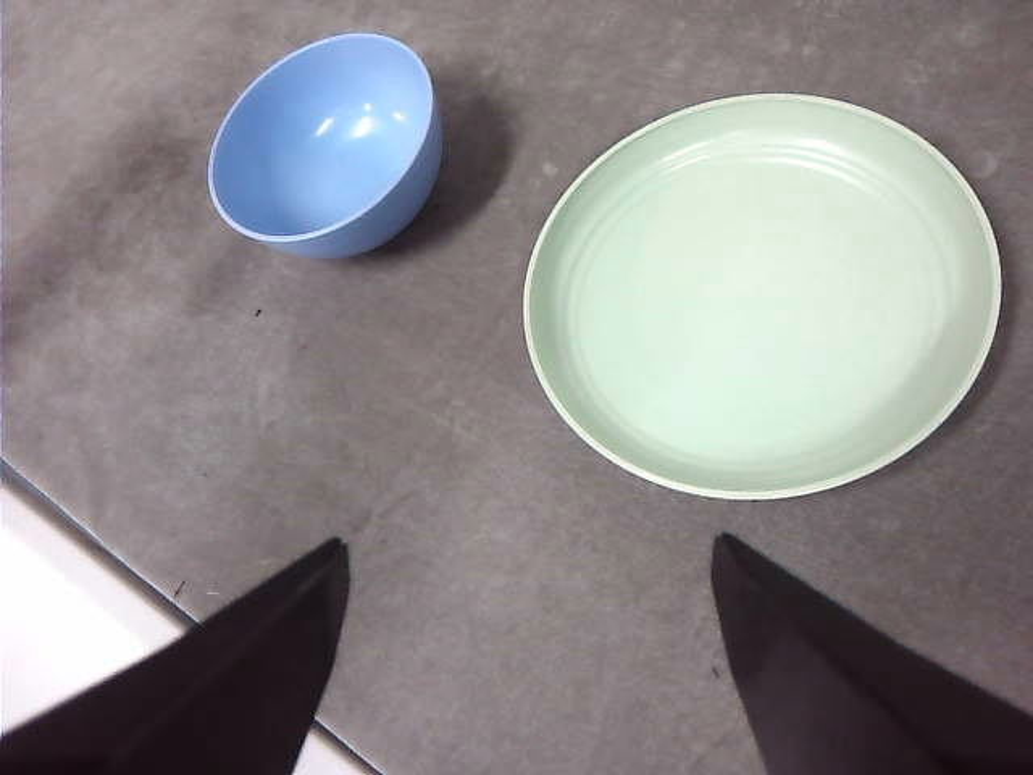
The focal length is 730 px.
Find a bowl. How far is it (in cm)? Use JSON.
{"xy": [326, 146], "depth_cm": 44.3}
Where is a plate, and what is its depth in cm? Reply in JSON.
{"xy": [762, 293], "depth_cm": 33.9}
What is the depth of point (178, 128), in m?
0.506
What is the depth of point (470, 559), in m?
0.333
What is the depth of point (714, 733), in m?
0.280
